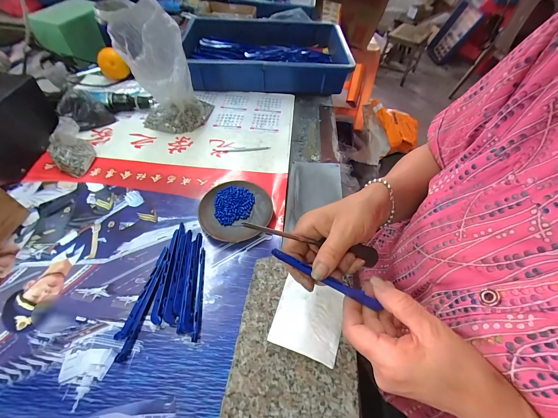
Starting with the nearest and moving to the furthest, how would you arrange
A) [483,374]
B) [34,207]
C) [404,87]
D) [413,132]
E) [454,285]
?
1. [483,374]
2. [454,285]
3. [34,207]
4. [413,132]
5. [404,87]

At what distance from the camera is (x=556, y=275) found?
0.174m

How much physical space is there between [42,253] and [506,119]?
0.570 m

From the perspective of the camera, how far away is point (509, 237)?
0.198 meters

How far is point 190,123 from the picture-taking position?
0.525 metres

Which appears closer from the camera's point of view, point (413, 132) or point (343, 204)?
point (343, 204)

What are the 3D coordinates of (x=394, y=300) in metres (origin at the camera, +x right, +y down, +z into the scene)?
(0.099, 0.078, 0.208)

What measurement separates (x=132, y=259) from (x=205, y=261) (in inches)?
4.06

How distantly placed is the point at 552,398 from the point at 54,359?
1.475 ft

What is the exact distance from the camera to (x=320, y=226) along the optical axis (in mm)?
251

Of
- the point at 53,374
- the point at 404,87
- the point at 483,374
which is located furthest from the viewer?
the point at 404,87

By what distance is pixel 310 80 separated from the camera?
58.5 cm

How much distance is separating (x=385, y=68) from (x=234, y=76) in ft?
7.048

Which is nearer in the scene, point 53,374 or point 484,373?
point 484,373

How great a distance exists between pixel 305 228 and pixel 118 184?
1.188ft

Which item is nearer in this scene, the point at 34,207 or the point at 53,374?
the point at 53,374

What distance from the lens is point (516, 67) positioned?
0.695 ft

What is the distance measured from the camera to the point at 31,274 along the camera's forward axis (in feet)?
1.079

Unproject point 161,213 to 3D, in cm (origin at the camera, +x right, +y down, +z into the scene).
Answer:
(-19.1, 0.8, 39.6)

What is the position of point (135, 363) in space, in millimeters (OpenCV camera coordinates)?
(-162, 175, 276)

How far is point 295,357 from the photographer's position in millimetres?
265

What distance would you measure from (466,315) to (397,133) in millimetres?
1199

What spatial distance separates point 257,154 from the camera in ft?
1.598
